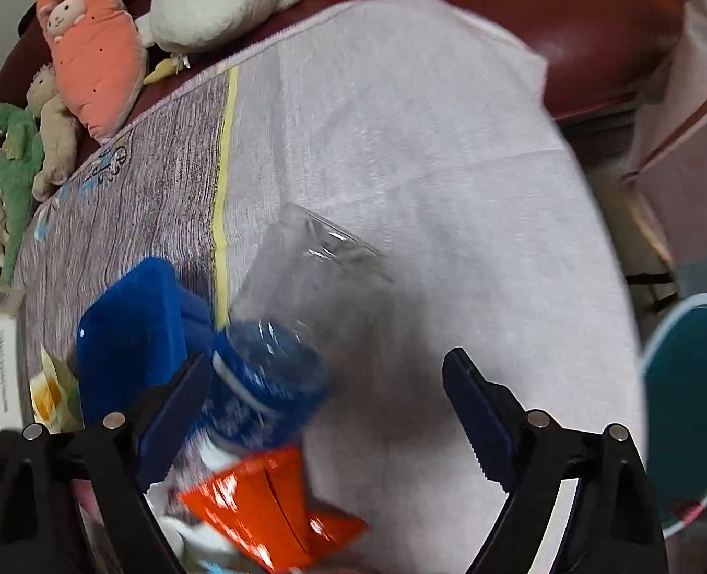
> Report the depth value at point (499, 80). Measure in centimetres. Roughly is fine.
19 centimetres.
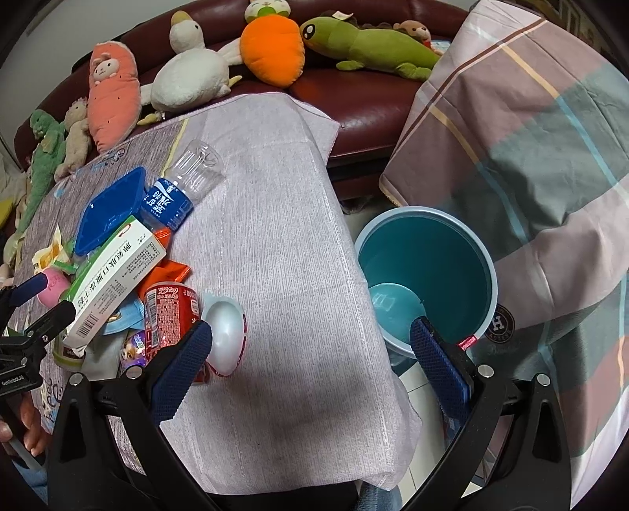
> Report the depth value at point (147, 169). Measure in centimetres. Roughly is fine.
38 centimetres.
